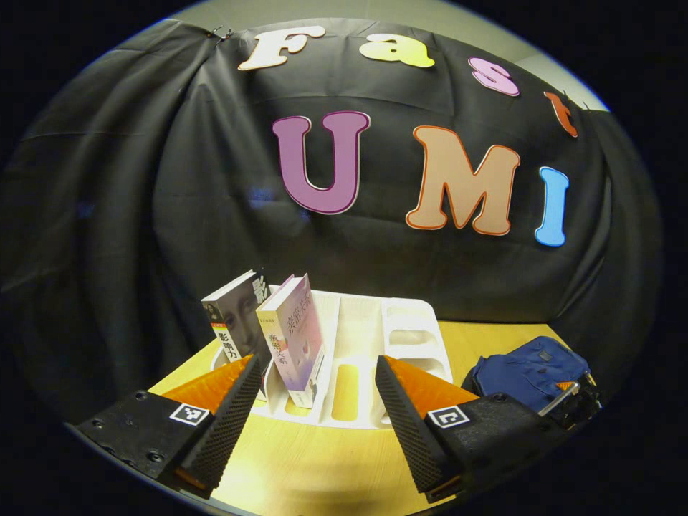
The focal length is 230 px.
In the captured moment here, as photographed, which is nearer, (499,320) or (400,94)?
(400,94)

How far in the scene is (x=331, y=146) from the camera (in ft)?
1.720

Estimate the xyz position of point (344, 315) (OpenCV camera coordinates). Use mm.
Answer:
(2, 136, 462)

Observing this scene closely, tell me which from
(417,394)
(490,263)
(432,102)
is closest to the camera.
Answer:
(417,394)

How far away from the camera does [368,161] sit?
527 mm

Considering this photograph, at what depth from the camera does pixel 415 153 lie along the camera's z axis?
49.8 cm

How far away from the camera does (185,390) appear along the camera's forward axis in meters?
0.073

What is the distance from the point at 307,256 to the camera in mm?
678

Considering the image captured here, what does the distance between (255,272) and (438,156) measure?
520 millimetres

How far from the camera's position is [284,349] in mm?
282

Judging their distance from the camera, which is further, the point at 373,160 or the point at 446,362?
the point at 373,160

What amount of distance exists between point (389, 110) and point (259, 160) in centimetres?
39.8

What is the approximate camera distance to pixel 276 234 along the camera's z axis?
0.661 meters

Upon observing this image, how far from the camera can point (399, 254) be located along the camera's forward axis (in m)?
0.629

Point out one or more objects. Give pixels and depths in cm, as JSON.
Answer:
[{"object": "pink book", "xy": [294, 337], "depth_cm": 31.4}, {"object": "dark book", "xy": [233, 326], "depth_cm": 28.5}, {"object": "white bookshelf", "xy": [365, 344], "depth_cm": 48.0}]

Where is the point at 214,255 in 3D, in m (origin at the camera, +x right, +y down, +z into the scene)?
(-0.406, -0.011, 0.641)

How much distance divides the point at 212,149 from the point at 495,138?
2.685ft

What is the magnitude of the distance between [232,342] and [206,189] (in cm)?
54.1
